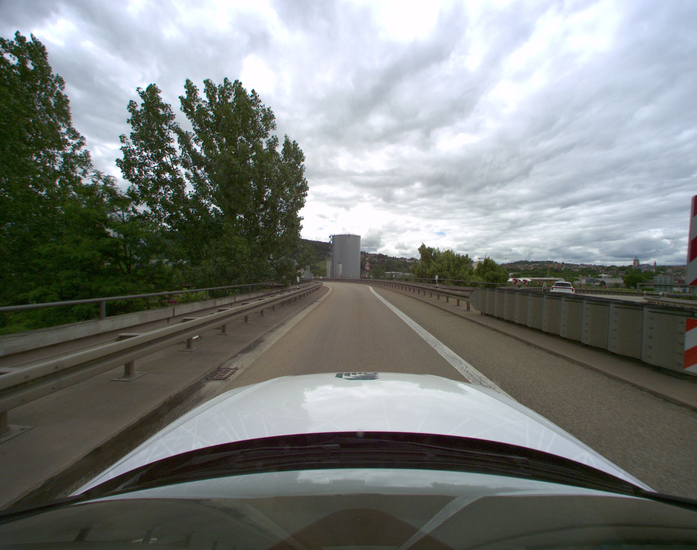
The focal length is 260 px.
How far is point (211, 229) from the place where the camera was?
444 inches

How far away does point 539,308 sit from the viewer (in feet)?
20.2

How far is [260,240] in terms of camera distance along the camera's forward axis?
16.9 m

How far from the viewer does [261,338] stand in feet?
20.6

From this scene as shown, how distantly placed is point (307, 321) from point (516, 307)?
6058 millimetres

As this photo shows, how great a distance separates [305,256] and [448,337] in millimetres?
10152

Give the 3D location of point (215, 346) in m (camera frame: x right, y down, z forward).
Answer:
(-2.81, 1.46, 5.33)

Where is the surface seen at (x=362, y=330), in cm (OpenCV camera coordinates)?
(25, 152, 701)

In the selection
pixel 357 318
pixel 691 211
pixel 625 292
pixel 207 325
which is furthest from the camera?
pixel 625 292

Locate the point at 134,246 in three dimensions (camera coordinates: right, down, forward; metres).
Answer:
(-8.72, -1.08, 10.41)

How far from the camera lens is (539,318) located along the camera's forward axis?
614 cm

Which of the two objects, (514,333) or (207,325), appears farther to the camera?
(514,333)

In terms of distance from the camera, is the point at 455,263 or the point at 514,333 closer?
the point at 514,333

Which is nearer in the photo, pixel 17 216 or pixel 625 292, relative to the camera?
pixel 17 216

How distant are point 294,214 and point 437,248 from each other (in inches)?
769

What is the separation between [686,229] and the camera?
354 cm

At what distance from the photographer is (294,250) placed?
1646cm

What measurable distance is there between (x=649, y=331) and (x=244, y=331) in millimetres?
7714

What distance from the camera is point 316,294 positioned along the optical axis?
19658 millimetres

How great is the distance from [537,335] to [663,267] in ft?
8.74

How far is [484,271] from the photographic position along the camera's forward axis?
38.6 m

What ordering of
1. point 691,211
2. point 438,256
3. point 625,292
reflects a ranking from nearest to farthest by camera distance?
point 691,211 → point 438,256 → point 625,292

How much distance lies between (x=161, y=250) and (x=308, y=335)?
14.0 m
